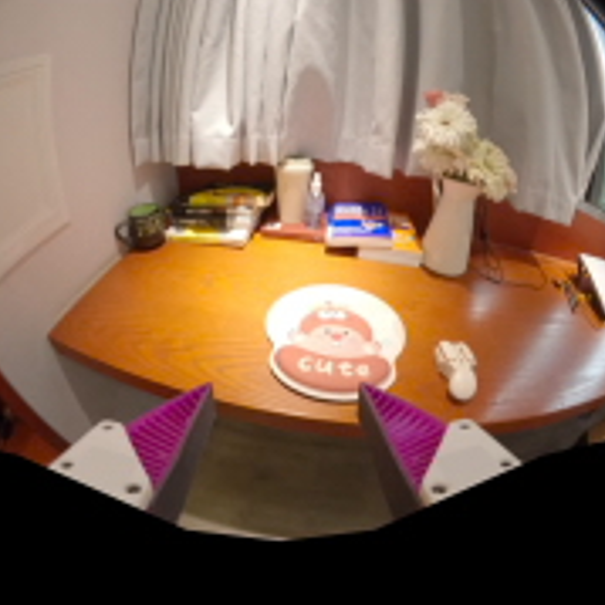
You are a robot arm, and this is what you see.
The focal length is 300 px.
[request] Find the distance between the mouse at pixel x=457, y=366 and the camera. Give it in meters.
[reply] 0.381
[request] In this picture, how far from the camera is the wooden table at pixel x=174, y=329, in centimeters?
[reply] 45.6
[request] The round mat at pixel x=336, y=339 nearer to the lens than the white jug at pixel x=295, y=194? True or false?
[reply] True.
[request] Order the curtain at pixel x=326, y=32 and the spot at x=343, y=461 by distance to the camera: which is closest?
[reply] curtain at pixel x=326, y=32
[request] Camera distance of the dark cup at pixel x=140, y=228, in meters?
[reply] 0.592
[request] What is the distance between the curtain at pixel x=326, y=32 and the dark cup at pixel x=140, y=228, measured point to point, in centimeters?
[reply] 61.0
